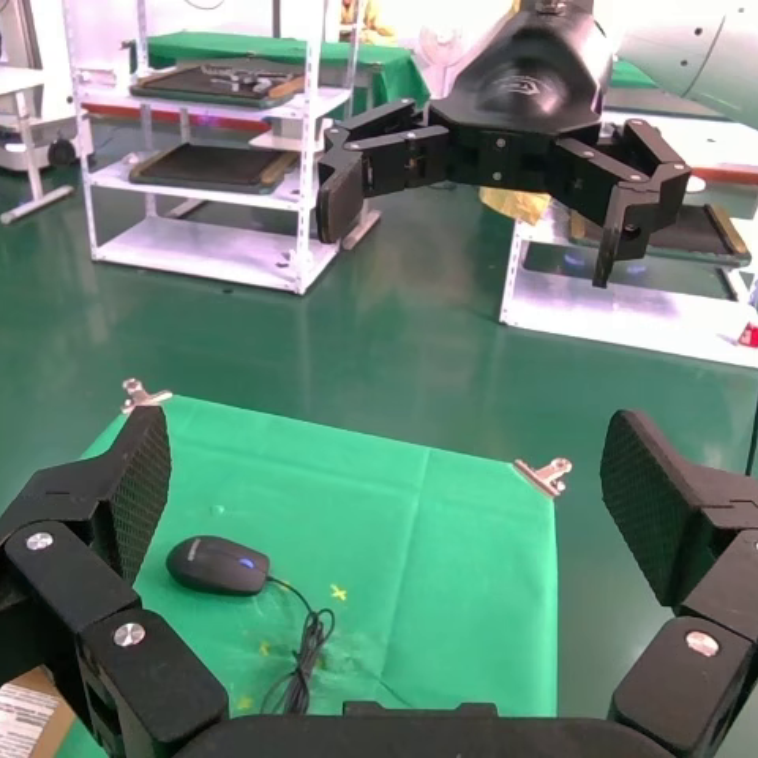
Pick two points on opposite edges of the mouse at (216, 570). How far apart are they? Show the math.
True span ≈ 5.6 cm
Endpoints: (211, 592), (224, 538)
Span in pixels = √((224 − 211)² + (592 − 538)²) = 56 px
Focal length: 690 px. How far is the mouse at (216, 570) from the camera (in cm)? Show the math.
Distance = focal length × true span / span in pixels = 690 × 5.6 / 56 = 69.0 cm
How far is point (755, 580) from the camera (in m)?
0.097
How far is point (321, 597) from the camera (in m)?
0.715
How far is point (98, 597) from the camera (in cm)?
9.3
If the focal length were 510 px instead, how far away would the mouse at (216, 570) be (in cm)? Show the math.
Distance = focal length × true span / span in pixels = 510 × 5.6 / 56 = 51.0 cm
